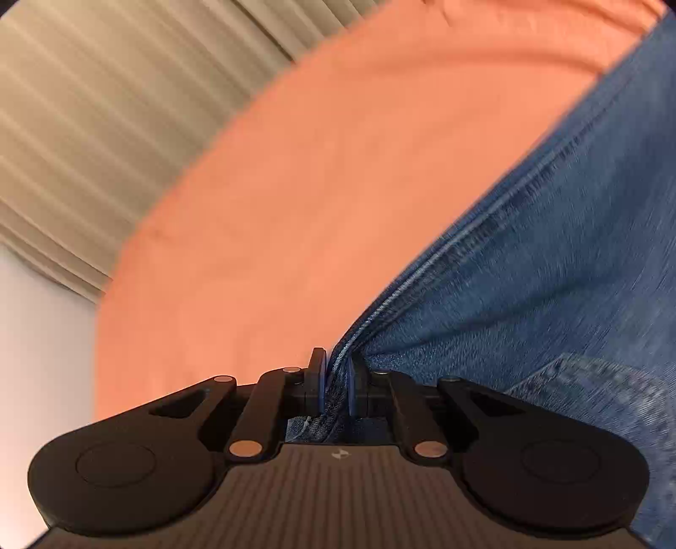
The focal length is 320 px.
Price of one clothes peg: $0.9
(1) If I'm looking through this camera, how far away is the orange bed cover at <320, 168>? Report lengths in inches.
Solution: 11.7
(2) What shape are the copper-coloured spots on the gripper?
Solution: Round.
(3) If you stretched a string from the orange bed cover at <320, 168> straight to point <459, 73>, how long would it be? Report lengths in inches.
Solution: 7.3
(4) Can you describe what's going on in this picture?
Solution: A black gripper is pinching the edge of a blue denim item that stretches up to the right. Behind it is a broad orange cloth surface, with a beige ribbed surface in the upper left corner.
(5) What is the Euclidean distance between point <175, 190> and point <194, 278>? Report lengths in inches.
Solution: 13.4
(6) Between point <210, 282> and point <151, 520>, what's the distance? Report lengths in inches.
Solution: 11.4
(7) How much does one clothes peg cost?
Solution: One clothes peg costs $0.9.
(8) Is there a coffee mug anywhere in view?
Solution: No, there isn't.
